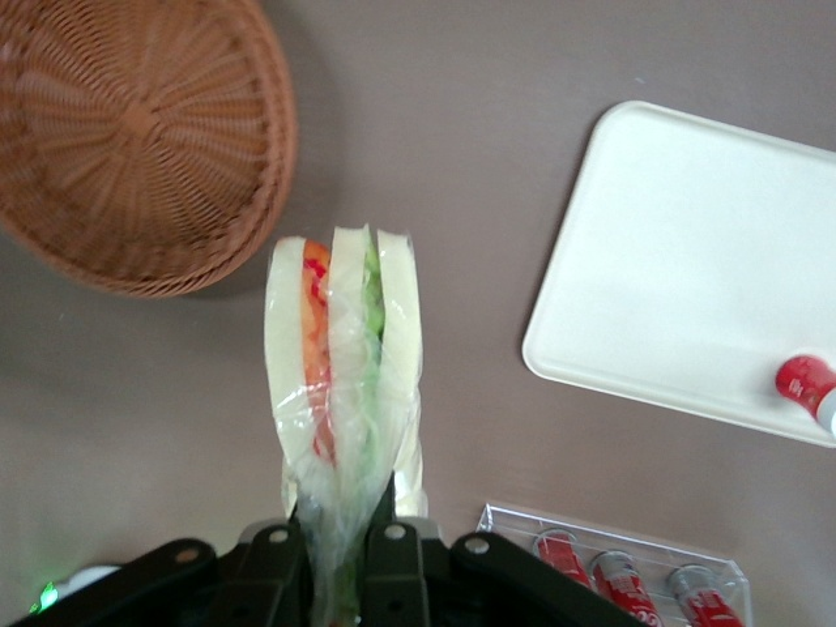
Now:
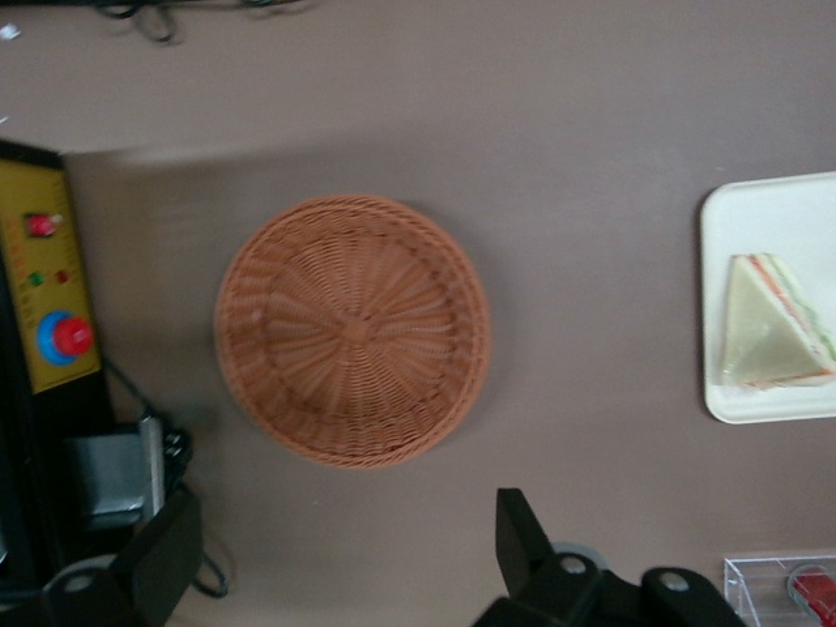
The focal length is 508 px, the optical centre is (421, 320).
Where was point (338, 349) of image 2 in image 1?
[115, 138]
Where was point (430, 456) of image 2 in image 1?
[206, 306]
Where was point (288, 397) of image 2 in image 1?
[38, 178]
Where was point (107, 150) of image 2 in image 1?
out of view
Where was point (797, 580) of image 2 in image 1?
[544, 541]
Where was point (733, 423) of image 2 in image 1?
[539, 376]
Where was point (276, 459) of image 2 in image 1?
[19, 250]
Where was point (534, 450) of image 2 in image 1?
hidden
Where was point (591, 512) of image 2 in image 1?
hidden
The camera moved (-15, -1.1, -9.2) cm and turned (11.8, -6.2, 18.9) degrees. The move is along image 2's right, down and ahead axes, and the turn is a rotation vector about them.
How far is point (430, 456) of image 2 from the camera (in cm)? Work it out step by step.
In image 1: (206, 306)
Lens distortion: small
Without the rotation = (206, 306) rotated by (-11.8, 6.2, -18.9) degrees = (286, 470)
Parallax in x = 286 - 430 = -144 px
Pixels from centre = 286 - 421 = -135 px
Depth = (focal length * move right - pixels from centre * move ahead) / parallax = (508 * (-15) - (-135) * (-9.2)) / (-144) = (-7620 - 1242) / (-144) = -8862 / (-144) = 61.5 cm
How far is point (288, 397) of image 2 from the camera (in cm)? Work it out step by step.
In image 1: (38, 178)
Lens distortion: small
Without the rotation = (38, 178) rotated by (-11.8, 6.2, -18.9) degrees = (114, 401)
Parallax in x = 114 - 288 = -174 px
Pixels from centre = 114 - 421 = -307 px
Depth = (focal length * move right - pixels from centre * move ahead) / parallax = (508 * (-15) - (-307) * (-9.2)) / (-174) = (-7620 - 2824.4) / (-174) = -10444.4 / (-174) = 60.0 cm
